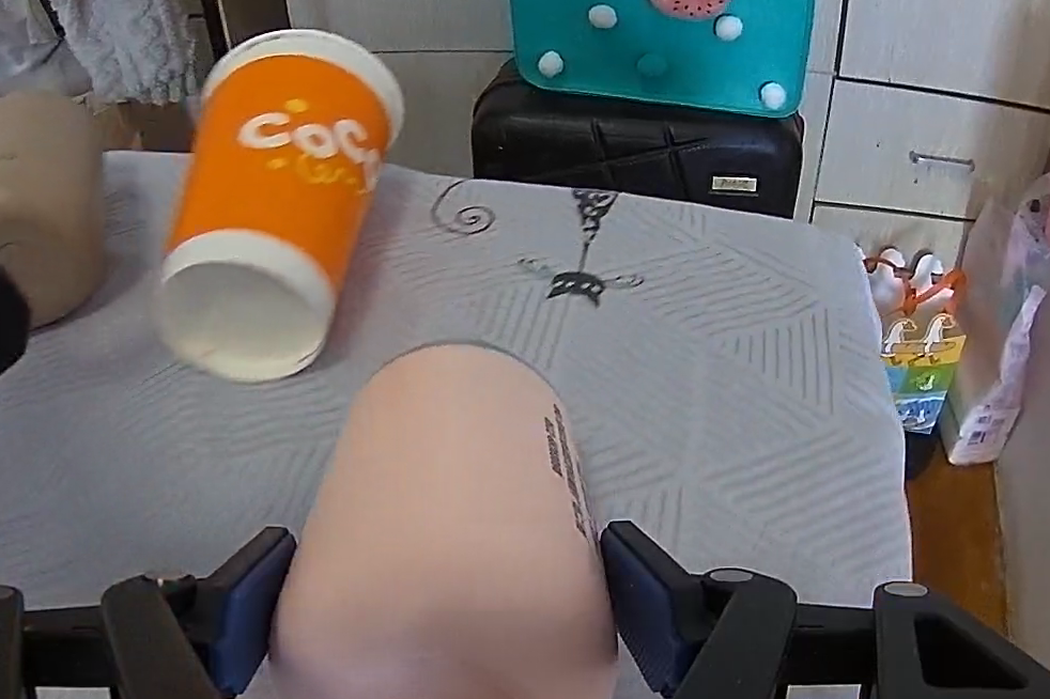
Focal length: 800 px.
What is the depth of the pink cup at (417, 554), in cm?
13.0
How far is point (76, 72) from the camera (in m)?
1.276
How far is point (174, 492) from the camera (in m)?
0.245
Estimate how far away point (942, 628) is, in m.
0.074
